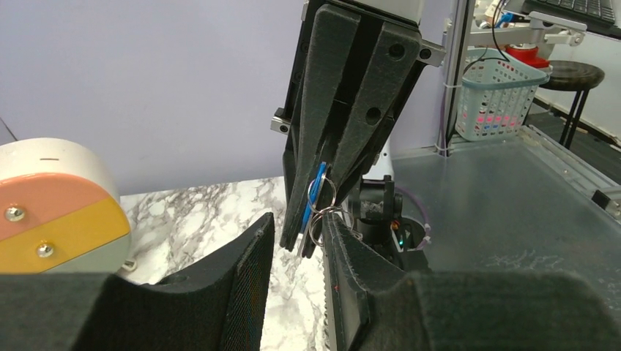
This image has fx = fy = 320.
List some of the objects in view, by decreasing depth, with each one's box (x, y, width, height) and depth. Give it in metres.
dark wooden stool: [540, 61, 65, 88]; 1.401 m
red object: [507, 48, 43, 21]; 1.135 m
light green plastic basket: [455, 48, 94, 93]; 0.765 m

